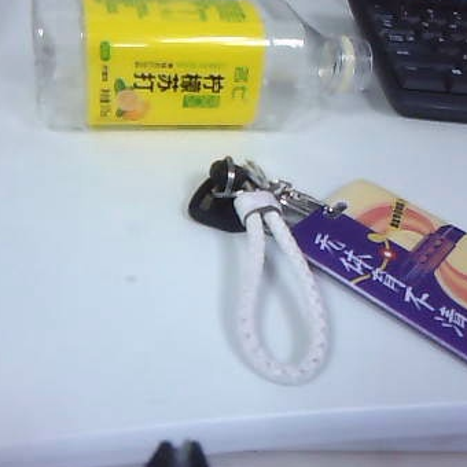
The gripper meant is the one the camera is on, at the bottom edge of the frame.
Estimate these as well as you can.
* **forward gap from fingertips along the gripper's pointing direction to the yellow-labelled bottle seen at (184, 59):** 222 mm
